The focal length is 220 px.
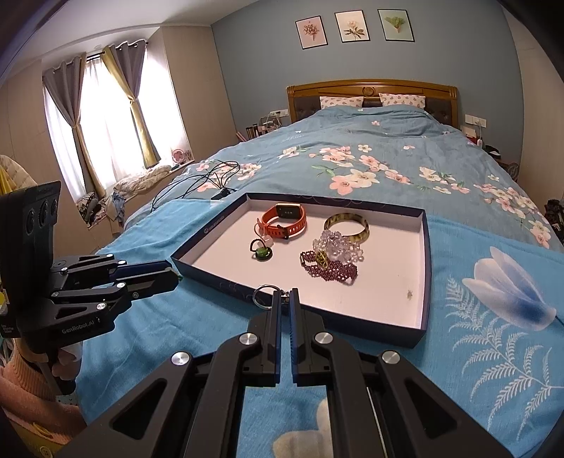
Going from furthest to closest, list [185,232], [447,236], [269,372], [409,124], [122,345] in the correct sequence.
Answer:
[409,124], [185,232], [447,236], [122,345], [269,372]

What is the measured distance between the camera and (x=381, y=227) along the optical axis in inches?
11.11

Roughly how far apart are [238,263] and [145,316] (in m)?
0.146

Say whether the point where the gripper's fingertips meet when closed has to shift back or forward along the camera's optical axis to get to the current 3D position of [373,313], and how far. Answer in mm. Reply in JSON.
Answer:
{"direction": "forward", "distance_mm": 56}

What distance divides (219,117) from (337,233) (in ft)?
9.462

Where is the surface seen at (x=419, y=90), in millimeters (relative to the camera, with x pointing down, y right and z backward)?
(-1416, 1258, -1312)

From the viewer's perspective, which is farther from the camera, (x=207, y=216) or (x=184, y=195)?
(x=184, y=195)

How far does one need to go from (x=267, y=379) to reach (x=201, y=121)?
2839 mm

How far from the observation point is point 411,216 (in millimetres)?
260

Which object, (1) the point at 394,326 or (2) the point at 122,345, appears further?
(2) the point at 122,345

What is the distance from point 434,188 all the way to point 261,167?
0.717 meters

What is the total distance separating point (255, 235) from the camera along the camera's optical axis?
32.2cm

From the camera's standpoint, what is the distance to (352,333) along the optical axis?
0.168 metres

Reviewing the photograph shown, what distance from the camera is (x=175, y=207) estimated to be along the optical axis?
492mm

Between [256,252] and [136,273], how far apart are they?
0.499 feet

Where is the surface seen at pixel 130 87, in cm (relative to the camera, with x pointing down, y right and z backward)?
(-178.2, -173.8, -150.3)

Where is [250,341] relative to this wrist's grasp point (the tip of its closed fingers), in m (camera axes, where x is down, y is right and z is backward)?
(0.001, -0.014, 0.052)

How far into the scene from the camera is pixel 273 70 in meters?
1.942

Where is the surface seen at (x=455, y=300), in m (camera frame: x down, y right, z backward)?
(0.058, 0.177, -0.165)

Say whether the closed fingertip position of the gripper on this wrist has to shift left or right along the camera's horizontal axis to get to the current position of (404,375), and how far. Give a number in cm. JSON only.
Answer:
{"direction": "right", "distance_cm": 4.0}

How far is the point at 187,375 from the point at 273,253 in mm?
228

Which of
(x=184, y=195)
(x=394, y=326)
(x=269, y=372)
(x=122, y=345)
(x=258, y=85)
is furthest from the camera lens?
(x=258, y=85)

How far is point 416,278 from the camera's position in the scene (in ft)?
0.661

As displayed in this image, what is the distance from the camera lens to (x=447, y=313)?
0.158 meters

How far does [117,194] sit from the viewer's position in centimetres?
165.9

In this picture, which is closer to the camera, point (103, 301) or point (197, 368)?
point (197, 368)

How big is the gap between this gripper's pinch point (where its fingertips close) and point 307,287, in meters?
0.102
